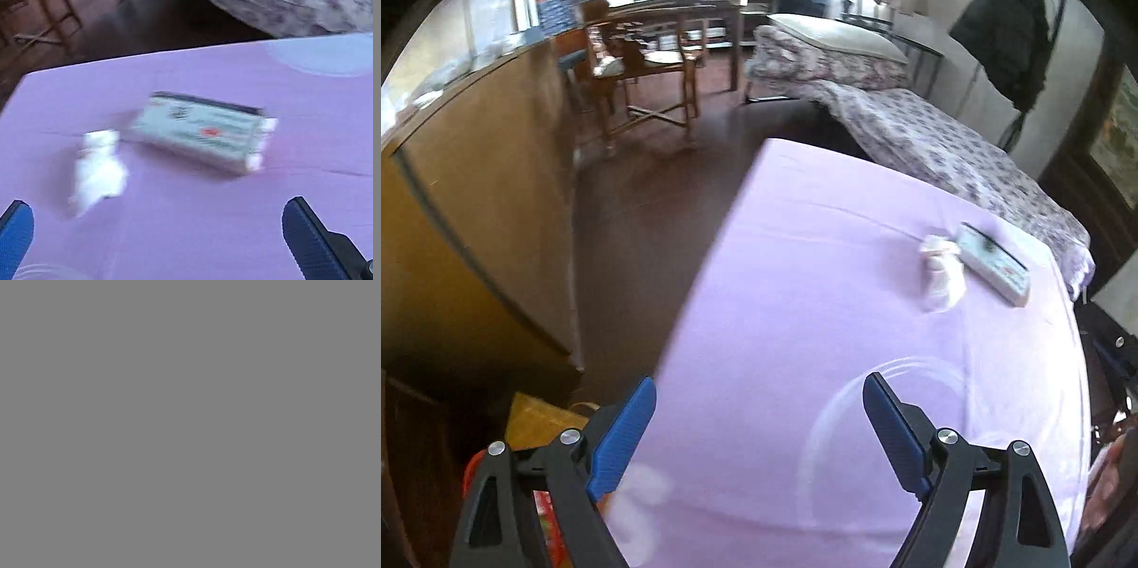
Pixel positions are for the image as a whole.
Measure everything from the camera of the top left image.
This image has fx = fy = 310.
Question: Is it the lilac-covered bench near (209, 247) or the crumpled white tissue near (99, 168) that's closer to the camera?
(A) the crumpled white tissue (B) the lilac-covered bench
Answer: B

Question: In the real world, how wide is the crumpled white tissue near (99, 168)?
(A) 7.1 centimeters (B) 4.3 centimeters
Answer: B

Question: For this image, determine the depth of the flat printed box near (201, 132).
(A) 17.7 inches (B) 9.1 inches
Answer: B

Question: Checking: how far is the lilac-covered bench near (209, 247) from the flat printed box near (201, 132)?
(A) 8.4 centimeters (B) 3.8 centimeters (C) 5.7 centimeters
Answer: A

